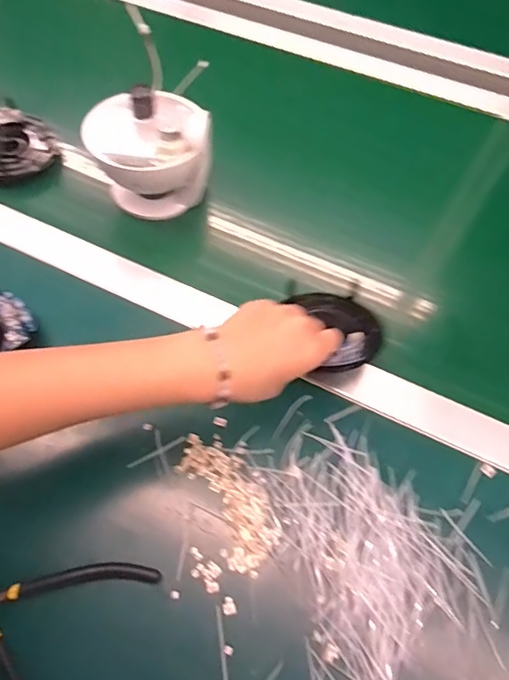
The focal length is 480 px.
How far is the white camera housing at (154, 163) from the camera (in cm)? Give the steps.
Opposite edges: (80, 136), (211, 136)
Physical size ~ 13.2 cm
Apparent size = 211 - 80 = 131 px
Depth = focal length * physical size / apparent size = 480 * 13.2 / 131 = 48.4 cm
